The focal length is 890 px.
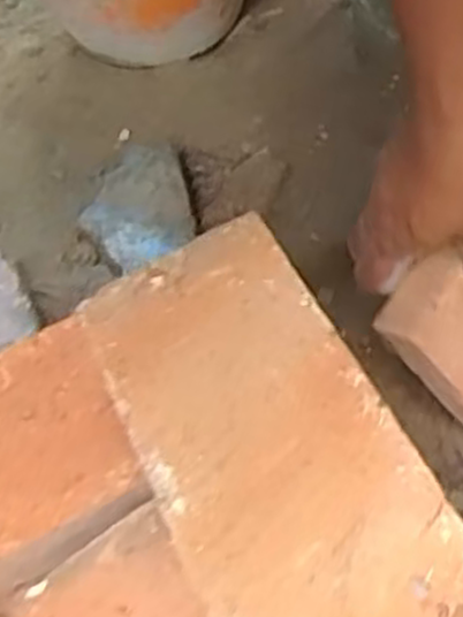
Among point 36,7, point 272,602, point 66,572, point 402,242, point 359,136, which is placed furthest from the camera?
point 36,7

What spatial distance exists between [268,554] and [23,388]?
0.162 meters

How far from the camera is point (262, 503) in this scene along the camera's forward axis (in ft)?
1.157

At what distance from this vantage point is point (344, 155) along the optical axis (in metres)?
0.715

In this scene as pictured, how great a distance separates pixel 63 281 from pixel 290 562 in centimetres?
38.4

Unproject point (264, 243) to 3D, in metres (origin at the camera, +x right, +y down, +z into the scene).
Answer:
(0.015, -0.031, 0.412)

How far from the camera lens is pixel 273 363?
0.382 m

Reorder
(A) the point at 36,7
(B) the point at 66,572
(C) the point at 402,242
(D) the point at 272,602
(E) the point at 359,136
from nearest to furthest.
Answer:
1. (D) the point at 272,602
2. (B) the point at 66,572
3. (C) the point at 402,242
4. (E) the point at 359,136
5. (A) the point at 36,7

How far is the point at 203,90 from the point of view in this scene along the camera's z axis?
75.7cm

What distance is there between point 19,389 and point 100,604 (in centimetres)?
11.2

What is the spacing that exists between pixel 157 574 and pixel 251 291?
0.412 ft

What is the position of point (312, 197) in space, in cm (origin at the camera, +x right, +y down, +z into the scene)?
(6.5, -8.9, 70.2)

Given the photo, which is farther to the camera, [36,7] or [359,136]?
[36,7]

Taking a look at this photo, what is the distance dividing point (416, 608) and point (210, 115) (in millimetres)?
502

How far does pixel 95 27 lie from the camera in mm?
719

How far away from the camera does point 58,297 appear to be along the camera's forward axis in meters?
0.672

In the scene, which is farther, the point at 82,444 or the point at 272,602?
the point at 82,444

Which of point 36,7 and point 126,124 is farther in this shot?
point 36,7

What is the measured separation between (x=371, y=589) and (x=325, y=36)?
546mm

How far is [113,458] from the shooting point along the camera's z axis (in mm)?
418

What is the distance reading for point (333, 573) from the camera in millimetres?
336

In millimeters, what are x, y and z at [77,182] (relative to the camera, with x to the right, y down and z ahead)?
(-126, -105, 737)

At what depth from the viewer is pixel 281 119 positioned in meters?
0.728
